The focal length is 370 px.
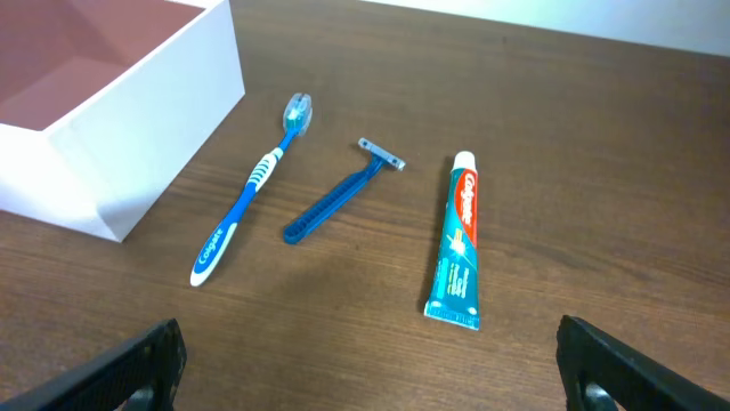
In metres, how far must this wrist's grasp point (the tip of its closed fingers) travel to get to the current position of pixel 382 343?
0.135

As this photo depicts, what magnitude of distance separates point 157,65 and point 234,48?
0.096 meters

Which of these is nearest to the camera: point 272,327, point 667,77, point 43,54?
point 272,327

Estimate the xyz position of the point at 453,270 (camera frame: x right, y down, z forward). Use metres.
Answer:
(0.060, 0.043, 0.244)

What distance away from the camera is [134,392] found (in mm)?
76

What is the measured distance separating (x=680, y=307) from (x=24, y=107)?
1.811 ft

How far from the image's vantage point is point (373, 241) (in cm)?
26.8

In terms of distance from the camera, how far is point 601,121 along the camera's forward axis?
39.4 cm

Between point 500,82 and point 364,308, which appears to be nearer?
point 364,308

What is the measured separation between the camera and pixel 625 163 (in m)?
0.351

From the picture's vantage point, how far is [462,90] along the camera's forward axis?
0.411 m

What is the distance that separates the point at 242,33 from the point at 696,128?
0.533m

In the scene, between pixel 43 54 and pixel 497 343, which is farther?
pixel 43 54

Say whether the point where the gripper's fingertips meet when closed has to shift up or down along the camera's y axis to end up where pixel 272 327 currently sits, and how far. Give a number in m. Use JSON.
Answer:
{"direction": "down", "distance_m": 0.039}

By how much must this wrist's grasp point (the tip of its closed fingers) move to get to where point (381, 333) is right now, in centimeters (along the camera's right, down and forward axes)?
(1.2, 4.4, 12.9)

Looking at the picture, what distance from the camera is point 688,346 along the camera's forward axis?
0.235m

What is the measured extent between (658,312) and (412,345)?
174 mm

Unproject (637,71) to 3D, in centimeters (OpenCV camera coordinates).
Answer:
(36.1, -17.4, 48.0)

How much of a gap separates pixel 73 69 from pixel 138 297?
0.288 metres

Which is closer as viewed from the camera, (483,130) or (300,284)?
(300,284)

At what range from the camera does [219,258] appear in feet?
0.816

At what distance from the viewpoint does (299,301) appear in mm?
234

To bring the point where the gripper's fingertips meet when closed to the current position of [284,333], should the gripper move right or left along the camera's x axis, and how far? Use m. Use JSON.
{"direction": "left", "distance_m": 0.046}

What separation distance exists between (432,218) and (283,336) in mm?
140

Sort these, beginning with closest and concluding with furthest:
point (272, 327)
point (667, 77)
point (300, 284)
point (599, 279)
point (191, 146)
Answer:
1. point (272, 327)
2. point (300, 284)
3. point (599, 279)
4. point (191, 146)
5. point (667, 77)

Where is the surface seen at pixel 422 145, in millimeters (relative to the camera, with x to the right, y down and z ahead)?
(57, -54, 344)

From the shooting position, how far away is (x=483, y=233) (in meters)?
0.281
